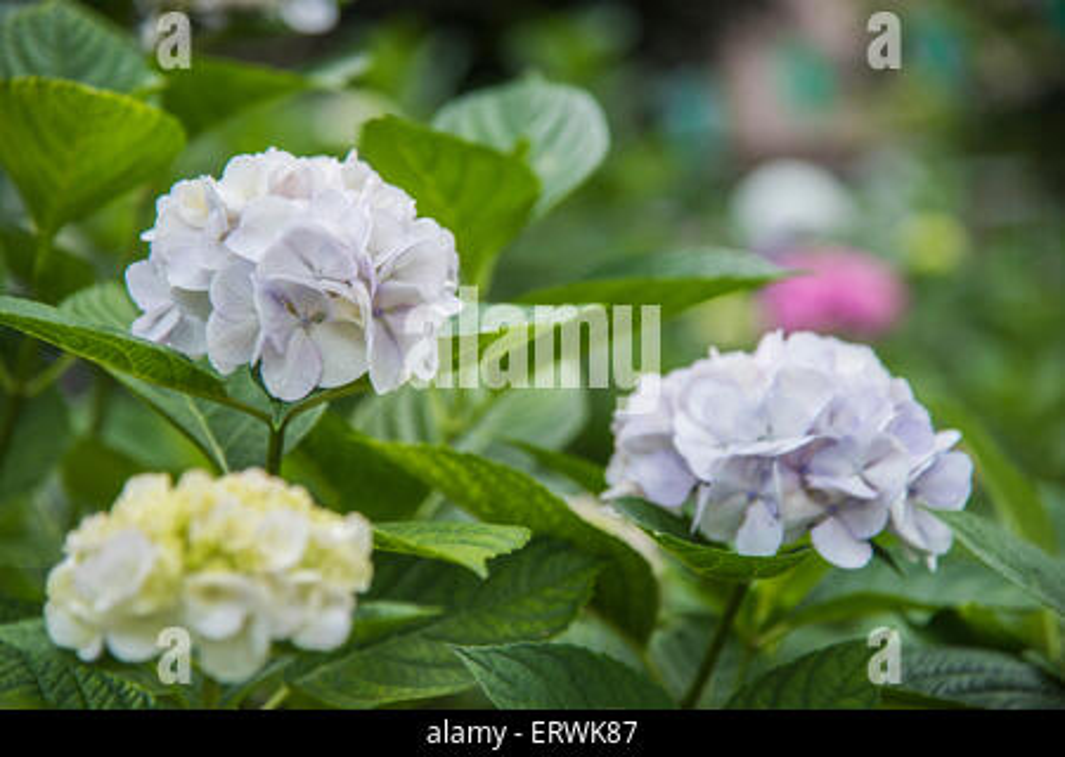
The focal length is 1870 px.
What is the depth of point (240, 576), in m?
0.552
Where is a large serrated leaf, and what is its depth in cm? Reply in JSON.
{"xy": [533, 514], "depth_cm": 72.1}
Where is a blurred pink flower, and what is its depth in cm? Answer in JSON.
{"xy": [836, 294], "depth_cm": 213.3}
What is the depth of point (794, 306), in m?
2.146
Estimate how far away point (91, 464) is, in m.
0.877
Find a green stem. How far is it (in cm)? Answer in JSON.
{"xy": [715, 646], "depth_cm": 74.6}
